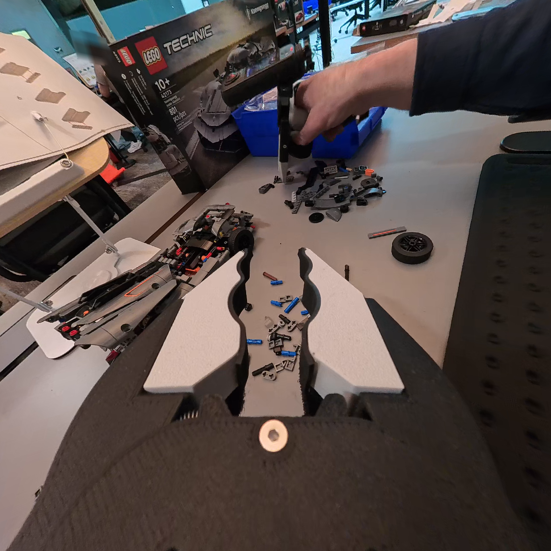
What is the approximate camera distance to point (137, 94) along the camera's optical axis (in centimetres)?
40.6

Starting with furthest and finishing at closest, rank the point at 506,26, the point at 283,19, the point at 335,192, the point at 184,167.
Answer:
the point at 283,19
the point at 184,167
the point at 335,192
the point at 506,26

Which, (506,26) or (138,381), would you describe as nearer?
(138,381)

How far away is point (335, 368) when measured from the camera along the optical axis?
0.067 metres

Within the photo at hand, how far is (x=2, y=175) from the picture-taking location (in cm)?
27.6

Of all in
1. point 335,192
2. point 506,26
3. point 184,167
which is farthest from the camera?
point 184,167

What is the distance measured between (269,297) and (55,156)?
0.341 meters

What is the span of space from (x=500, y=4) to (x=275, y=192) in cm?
155.3

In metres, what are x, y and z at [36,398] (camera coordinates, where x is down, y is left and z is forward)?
(0.159, 0.309, 0.299)

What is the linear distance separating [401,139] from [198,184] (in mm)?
438

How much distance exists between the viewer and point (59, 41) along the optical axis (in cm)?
456.5

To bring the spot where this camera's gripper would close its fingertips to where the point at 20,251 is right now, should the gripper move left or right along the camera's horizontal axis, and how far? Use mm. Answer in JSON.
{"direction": "left", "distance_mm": 1030}

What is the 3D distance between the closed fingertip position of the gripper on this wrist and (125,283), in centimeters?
19.4

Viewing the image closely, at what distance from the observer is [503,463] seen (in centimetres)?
14.7

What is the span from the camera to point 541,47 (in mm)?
221

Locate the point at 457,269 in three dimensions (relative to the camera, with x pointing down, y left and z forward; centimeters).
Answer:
(-0.6, -20.3, 25.7)

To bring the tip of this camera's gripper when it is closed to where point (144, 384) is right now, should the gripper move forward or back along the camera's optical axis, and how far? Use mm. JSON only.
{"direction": "back", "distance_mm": 89}

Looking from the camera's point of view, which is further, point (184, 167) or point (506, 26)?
point (184, 167)

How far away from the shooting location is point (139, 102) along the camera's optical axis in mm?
416

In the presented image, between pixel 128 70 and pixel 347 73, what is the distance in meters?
0.352

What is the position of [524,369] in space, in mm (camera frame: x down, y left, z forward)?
(70, -186, 173)

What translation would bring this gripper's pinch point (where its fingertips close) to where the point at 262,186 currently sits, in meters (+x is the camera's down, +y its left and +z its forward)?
(-0.166, 0.026, 0.320)

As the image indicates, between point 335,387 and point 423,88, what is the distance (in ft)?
1.212

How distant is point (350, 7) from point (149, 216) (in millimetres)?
6490

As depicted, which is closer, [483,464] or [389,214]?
[483,464]

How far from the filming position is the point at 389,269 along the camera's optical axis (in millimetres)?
281

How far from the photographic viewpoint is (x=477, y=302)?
0.703 feet
